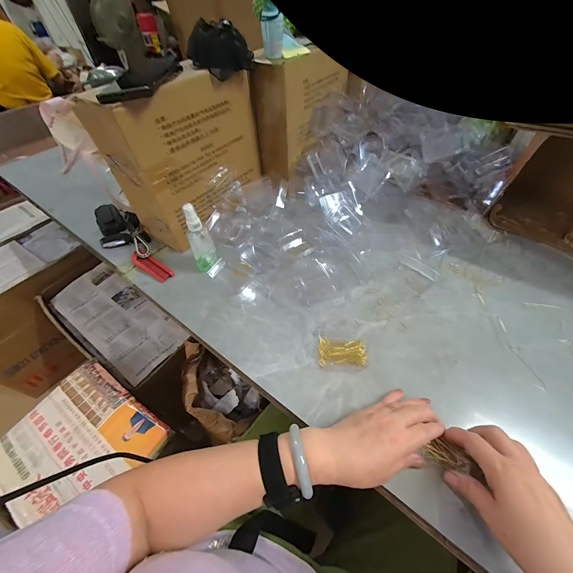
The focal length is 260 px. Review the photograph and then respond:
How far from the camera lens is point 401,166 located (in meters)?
0.666

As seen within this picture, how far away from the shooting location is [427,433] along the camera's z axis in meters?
0.293

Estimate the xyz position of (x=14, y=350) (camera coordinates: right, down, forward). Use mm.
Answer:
(-1025, 243, 981)

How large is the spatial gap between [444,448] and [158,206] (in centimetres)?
56.5

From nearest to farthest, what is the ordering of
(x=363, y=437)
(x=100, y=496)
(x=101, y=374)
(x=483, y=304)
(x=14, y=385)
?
(x=100, y=496)
(x=363, y=437)
(x=483, y=304)
(x=101, y=374)
(x=14, y=385)

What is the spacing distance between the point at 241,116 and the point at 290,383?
0.517m

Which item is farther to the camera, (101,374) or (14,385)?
(14,385)

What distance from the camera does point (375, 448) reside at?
268mm

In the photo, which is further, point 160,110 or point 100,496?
point 160,110

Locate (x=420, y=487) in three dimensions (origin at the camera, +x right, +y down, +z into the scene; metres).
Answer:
(0.151, 0.226, 0.292)

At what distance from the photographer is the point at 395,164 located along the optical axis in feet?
2.189

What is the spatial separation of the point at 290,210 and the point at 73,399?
2.325 feet

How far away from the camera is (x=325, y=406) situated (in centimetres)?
35.0

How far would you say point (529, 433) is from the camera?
1.083 ft

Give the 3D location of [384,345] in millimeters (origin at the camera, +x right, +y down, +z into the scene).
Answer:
(152, 91, 403)

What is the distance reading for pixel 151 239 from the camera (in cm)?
60.8

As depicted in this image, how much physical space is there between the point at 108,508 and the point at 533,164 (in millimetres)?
905

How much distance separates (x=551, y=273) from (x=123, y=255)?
2.808 ft

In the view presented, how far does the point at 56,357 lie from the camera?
109.3cm

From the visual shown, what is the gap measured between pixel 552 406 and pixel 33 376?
1.561 meters

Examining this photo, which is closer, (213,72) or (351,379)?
(351,379)

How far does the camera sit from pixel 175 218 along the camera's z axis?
516 mm

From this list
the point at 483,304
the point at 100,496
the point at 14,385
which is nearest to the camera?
the point at 100,496
